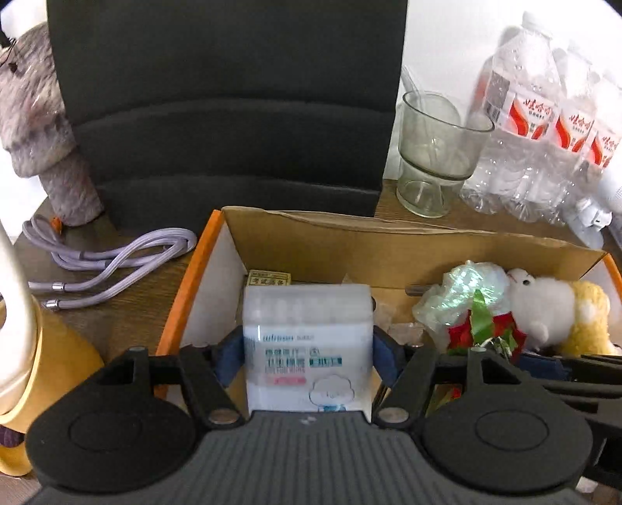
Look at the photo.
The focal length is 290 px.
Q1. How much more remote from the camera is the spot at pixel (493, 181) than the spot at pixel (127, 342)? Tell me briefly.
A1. Approximately 3 in.

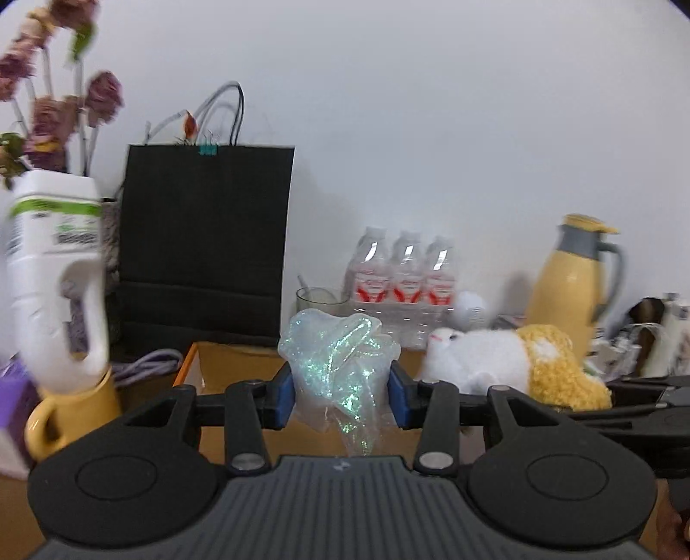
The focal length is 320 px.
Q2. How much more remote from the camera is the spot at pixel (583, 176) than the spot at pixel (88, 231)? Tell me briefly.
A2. Approximately 13 in.

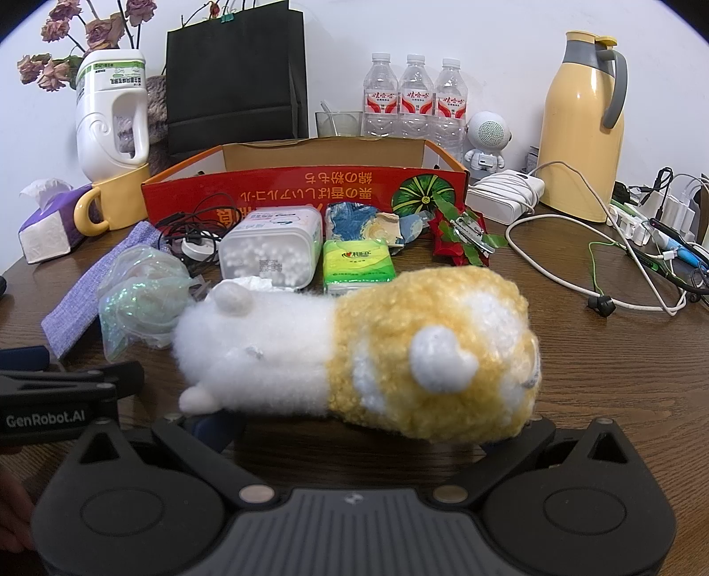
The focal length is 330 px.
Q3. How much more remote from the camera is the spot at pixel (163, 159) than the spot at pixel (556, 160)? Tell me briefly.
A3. Approximately 6 in.

